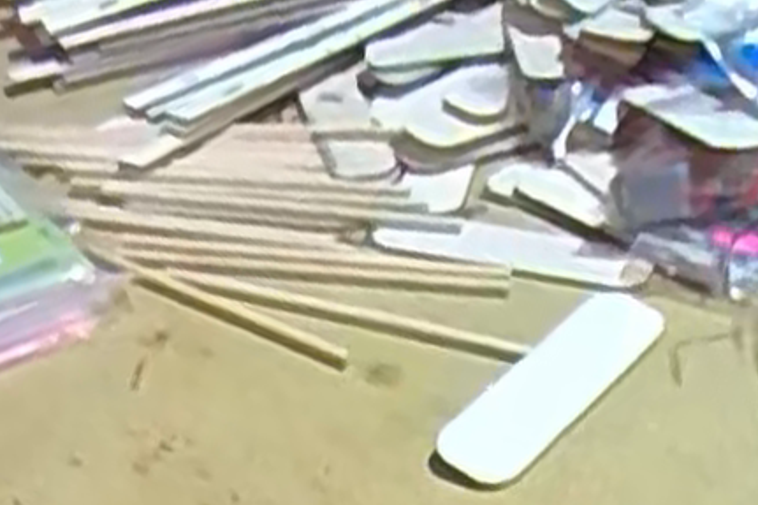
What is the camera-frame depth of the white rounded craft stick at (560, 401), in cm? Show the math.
Opposite edges: (454, 476), (646, 302)
Real size parallel to the image plane: about 8.4 cm
Apparent size = sqrt((646 - 454)^2 + (476 - 302)^2) = 259 px
Focal length: about 1390 px
Distance from the camera = focal length * real size / apparent size = 1390 * 8.4 / 259 = 45.1 cm
